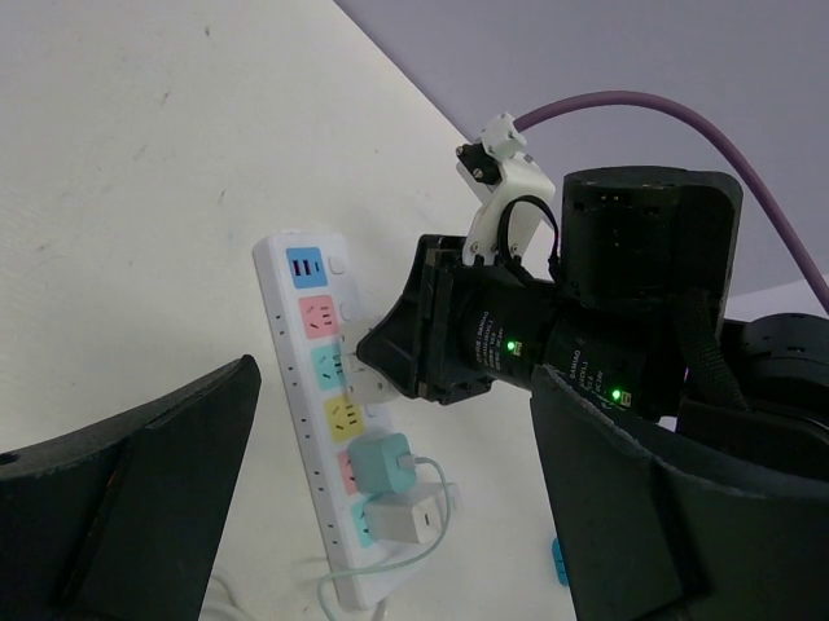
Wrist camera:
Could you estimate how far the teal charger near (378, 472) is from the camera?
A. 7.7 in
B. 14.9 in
B
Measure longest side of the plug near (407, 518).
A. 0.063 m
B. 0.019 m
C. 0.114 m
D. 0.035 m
A
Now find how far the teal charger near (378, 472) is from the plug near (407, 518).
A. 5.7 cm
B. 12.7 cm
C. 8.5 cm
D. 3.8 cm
D
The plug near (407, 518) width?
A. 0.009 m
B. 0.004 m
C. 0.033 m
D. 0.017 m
C
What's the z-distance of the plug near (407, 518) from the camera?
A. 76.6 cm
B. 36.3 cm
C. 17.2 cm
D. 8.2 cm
B
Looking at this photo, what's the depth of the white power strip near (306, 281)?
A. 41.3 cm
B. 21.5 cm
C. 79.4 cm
A
